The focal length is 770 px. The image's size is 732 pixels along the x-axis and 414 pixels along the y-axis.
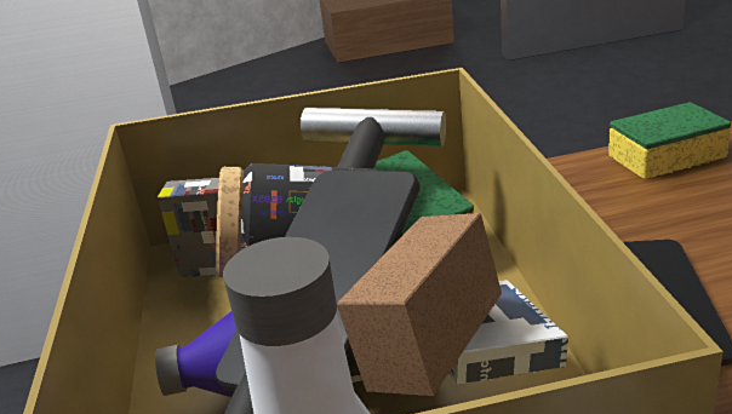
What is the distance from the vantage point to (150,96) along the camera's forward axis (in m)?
1.486

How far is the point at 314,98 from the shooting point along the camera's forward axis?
659 mm

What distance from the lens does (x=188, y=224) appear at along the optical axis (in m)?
0.620

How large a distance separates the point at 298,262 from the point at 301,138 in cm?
46.3

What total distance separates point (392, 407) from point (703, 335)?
0.211 metres

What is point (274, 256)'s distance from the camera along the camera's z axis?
223 mm

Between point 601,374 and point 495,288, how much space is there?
0.394 ft

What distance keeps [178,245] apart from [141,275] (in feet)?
0.128

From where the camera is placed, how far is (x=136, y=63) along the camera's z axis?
1.453 meters

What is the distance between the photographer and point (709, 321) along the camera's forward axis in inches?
20.14

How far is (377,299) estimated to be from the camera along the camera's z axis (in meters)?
0.365

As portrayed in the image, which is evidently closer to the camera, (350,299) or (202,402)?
(350,299)

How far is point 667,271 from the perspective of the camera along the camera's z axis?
566 mm

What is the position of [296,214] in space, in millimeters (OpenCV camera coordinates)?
(-43, 5, 477)

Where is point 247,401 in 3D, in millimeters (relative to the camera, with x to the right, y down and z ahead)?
(-59, 98, 391)
